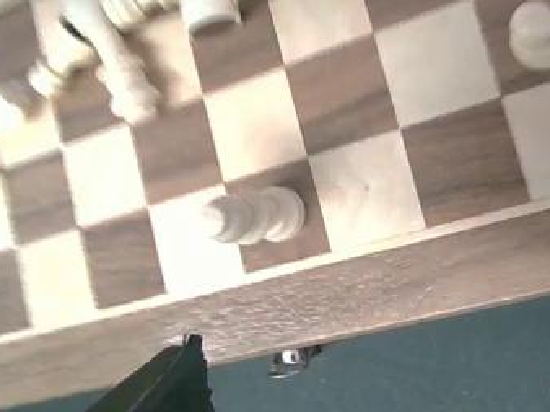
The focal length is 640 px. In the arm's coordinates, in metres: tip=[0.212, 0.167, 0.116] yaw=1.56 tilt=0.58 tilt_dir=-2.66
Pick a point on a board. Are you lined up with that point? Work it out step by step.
Board: pixel (373, 95)
Going straight down, the gripper lands at: (474, 288)
Offset right in the picture ≈ -0.029 m
Offset up in the picture ≈ 0.056 m
Picture right, in the arm's axes = (cos(yaw), sin(yaw)) = (cos(1.56), sin(1.56)) = (0.011, 1.000)
Picture up, in the arm's axes = (-sin(yaw), cos(yaw)) = (-1.000, 0.011)
Move = offset right × picture right + offset up × picture up = -0.029 × (0.011, 1.000) + 0.056 × (-1.000, 0.011) = (-0.056, -0.028) m
New position = tip + move = (0.212, 0.167) + (-0.056, -0.028) = (0.156, 0.139) m
Length of the move = √((-0.056)² + (-0.028)²) = 0.063 m
Lined up (within 0.02 m)? 0.063 ≥ 0.02, so no
